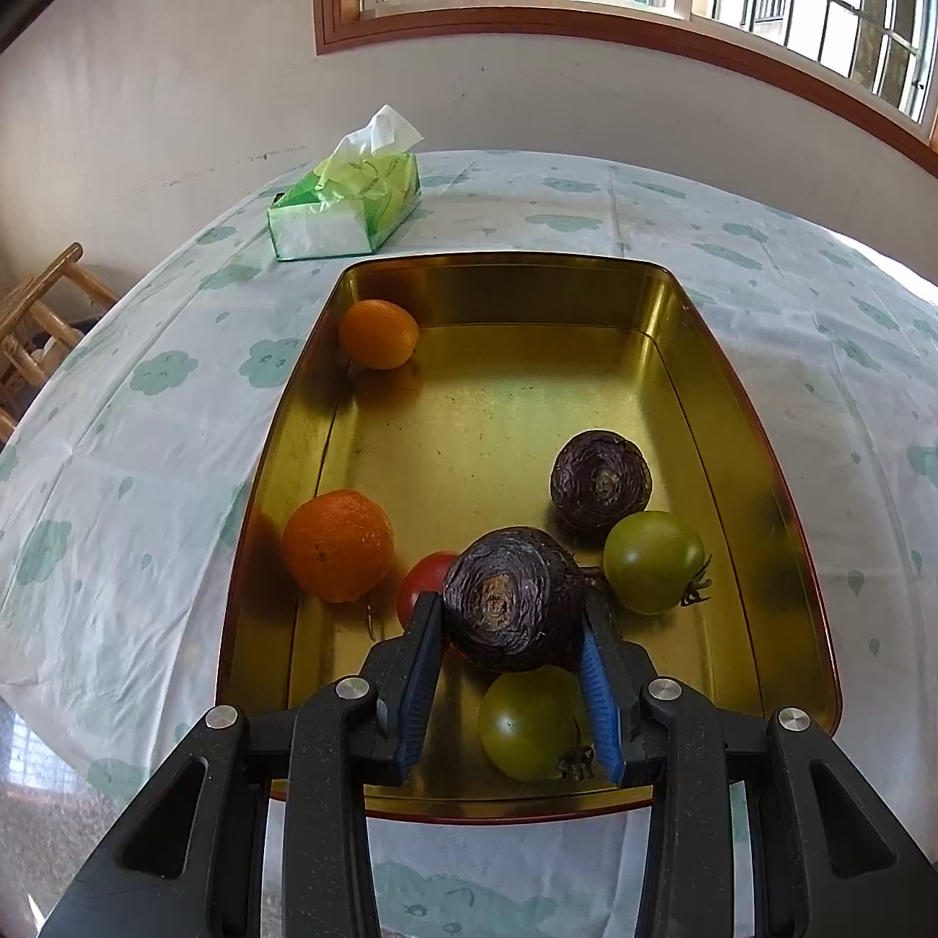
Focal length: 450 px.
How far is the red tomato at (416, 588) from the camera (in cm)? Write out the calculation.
Actual size ≈ 2.5 cm
Opposite edges: (397, 610), (450, 552)
Size in pixels = √((450 − 397)² + (610 − 552)²) = 79 px
Depth = focal length × actual size / size in pixels = 450 × 2.5 / 79 = 14.2 cm
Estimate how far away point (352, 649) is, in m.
0.144
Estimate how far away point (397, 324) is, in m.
0.202
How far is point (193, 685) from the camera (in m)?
0.130
